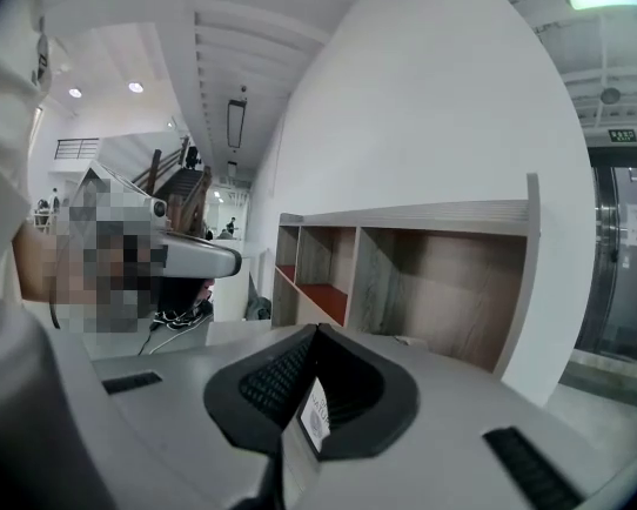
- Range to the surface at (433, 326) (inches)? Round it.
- 12 in
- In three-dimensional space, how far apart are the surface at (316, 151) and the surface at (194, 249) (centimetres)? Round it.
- 90 cm
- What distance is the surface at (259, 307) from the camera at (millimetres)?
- 1383 mm
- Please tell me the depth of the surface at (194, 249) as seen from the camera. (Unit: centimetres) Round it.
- 13 cm
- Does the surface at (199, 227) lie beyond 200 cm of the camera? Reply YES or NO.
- YES
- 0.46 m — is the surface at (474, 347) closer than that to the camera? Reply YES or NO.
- YES
